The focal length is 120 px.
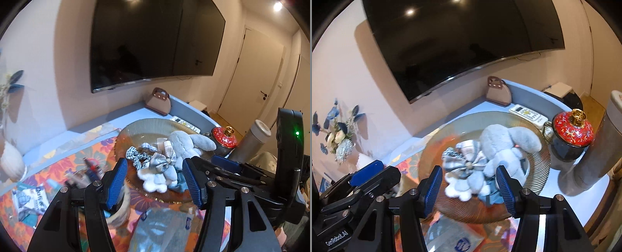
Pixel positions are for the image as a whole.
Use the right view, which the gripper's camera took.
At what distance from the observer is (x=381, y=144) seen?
1.433ft

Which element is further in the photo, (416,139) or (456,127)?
(416,139)

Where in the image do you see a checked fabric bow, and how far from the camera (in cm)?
(465, 162), 21.6 cm

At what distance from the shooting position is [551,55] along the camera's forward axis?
0.559m

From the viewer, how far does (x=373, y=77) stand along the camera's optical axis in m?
0.284

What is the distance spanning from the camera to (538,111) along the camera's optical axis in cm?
33.3

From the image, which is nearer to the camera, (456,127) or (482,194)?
(482,194)

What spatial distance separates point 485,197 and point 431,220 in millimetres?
146

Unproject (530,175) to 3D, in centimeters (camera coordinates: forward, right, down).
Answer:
(21.9, 13.2, 7.9)

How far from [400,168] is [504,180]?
0.394m

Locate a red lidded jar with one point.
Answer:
[571, 132]

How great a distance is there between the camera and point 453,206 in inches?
7.97

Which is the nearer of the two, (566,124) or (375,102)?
(566,124)

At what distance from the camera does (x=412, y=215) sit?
53mm

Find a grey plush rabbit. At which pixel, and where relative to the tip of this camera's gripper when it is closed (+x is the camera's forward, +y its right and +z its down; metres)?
[502,143], offset (0.084, 0.060, -0.025)

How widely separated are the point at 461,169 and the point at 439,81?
10.23 inches

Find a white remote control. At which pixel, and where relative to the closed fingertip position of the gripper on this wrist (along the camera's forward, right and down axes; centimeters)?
(527, 114), offset (20.8, 18.3, -10.8)

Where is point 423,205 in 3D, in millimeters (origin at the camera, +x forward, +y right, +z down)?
(67, -30, 46)

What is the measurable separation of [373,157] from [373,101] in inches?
11.03

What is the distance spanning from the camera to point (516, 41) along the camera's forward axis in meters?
0.327

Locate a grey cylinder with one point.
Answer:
(598, 147)

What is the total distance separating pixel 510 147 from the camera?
20.9 cm
